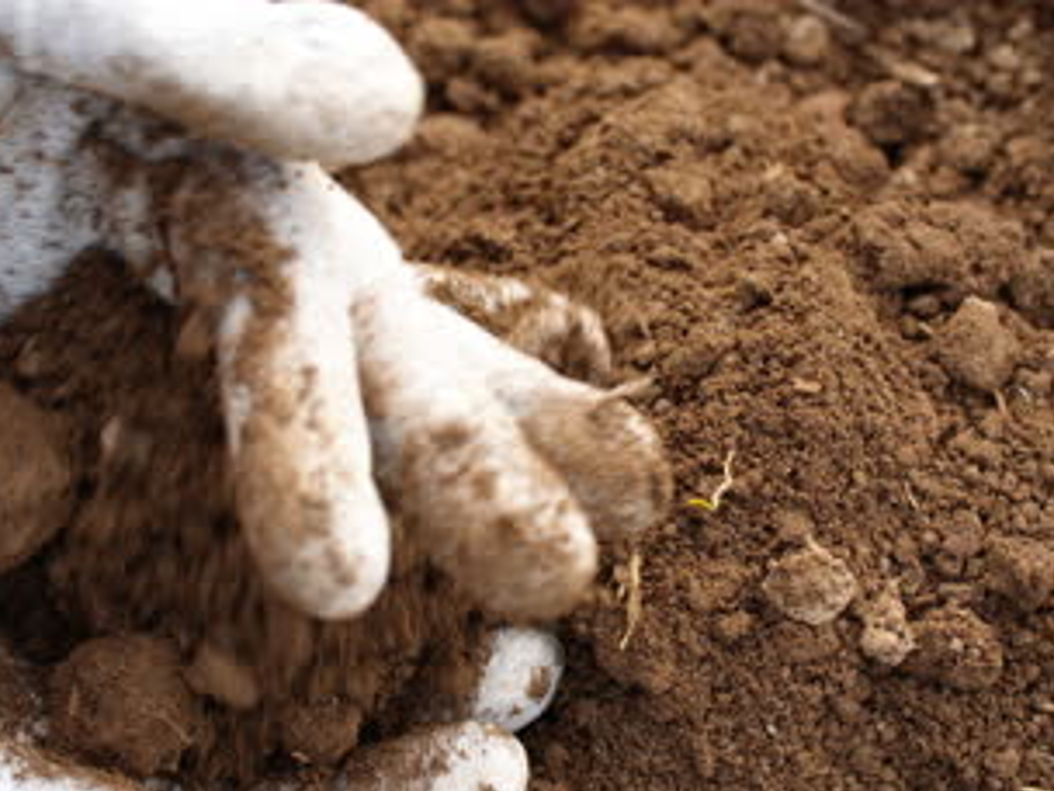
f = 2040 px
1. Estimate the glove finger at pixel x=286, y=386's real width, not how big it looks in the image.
0.8 inches.
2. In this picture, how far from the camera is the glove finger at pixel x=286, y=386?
12.2 inches.
